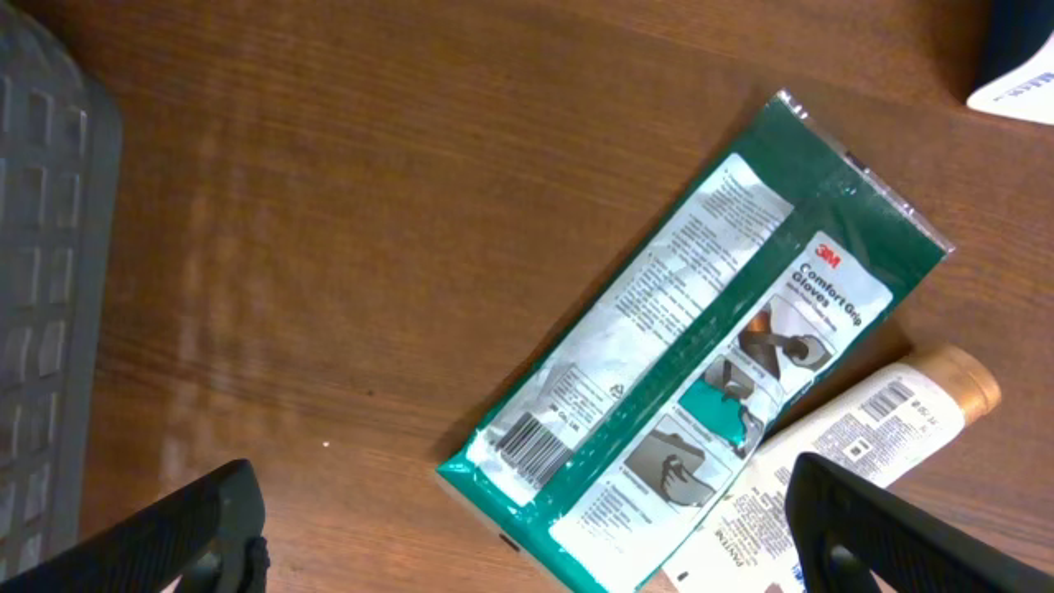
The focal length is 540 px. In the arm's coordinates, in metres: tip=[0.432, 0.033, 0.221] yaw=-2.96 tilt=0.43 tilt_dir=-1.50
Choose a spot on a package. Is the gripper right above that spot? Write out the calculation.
Package: at (788, 252)
Where the gripper would land: (507, 339)
Offset right in the picture ~ 0.167 m
Offset up in the picture ~ 0.056 m
Picture right, in the arm's axes = (cos(yaw), sin(yaw)) = (cos(-2.96), sin(-2.96)) = (-0.984, -0.181)
Picture up, in the arm's axes = (-sin(yaw), cos(yaw)) = (0.181, -0.984)
Move = offset right * picture right + offset up * picture up = 0.167 * (-0.984, -0.181) + 0.056 * (0.181, -0.984) = (-0.154, -0.085) m
Goal = tip + move = (0.432, 0.033) + (-0.154, -0.085) = (0.278, -0.052) m
Length of the move = sqrt((-0.154)**2 + (-0.085)**2) = 0.176 m
Lined up (within 0.02 m)? 0.176 >= 0.02, so no
